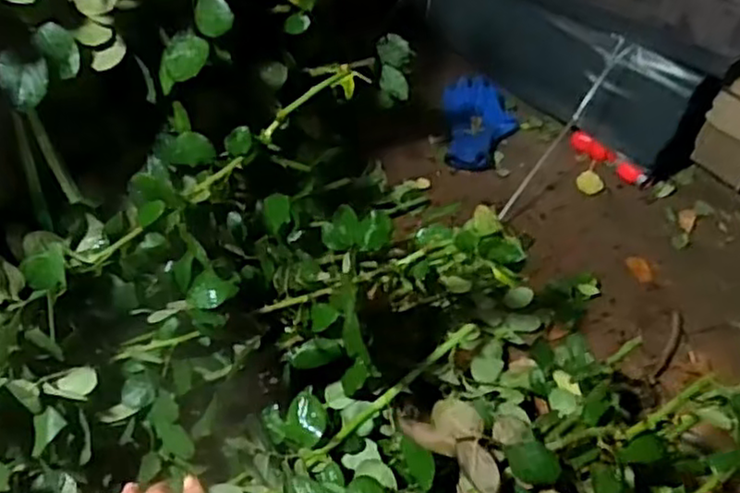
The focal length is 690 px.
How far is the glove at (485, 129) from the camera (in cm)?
104.9
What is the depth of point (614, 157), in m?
0.984
